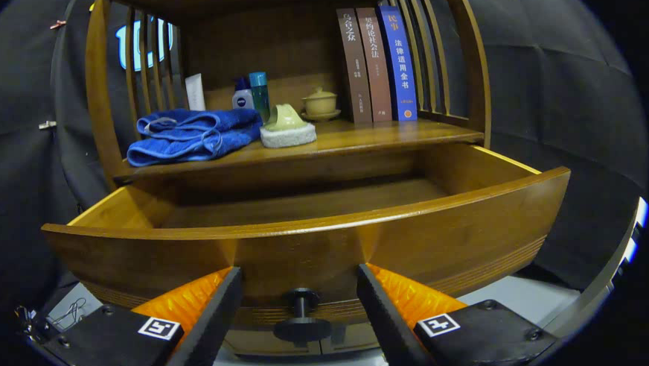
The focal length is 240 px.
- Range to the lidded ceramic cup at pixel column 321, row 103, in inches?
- 18.9 in
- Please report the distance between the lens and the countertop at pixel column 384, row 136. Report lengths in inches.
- 12.3 in
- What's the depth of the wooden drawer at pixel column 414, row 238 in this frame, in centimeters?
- 14.2 cm
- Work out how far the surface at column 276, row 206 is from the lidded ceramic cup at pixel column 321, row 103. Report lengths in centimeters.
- 26.2 cm
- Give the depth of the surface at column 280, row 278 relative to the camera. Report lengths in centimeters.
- 14.1 cm
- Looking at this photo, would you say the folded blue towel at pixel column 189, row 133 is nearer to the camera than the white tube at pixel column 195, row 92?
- yes
